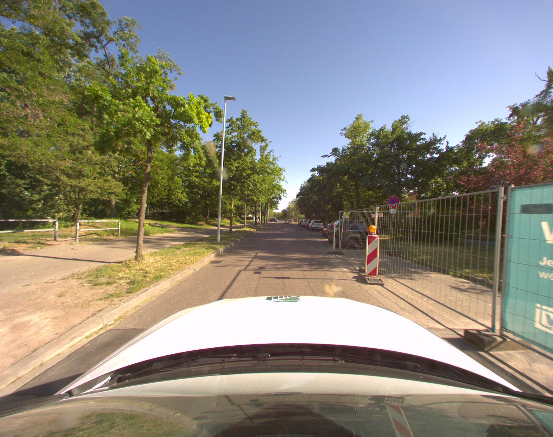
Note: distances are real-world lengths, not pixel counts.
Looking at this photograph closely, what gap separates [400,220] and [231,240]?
1190 cm

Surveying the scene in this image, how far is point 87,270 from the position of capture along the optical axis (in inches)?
212

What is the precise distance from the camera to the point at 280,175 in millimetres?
35865

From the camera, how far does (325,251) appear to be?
1027 centimetres

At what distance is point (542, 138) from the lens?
6282mm

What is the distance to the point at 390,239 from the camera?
51.1 feet

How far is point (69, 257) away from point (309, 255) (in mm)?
8328

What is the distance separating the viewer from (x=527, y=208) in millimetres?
2414

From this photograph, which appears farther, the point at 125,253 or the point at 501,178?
the point at 125,253

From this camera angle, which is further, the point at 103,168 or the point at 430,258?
the point at 103,168

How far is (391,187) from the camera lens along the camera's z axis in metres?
17.0

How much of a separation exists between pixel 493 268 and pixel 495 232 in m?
0.47

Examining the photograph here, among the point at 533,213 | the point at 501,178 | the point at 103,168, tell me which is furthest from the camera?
the point at 103,168

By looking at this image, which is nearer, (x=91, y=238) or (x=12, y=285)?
(x=12, y=285)

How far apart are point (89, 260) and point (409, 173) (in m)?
23.0

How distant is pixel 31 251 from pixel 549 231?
493 inches

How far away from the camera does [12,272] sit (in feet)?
15.8

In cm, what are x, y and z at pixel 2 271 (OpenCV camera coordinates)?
(-663, 128, 493)

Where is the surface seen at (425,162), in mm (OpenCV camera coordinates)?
(12592, -4667, 17936)

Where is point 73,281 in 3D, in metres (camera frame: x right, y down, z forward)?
(-4.55, 1.39, 4.54)

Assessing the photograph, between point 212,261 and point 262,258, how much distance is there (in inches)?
75.4

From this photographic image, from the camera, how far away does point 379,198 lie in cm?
2559

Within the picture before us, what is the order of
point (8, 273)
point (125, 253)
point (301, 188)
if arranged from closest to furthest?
point (8, 273)
point (125, 253)
point (301, 188)
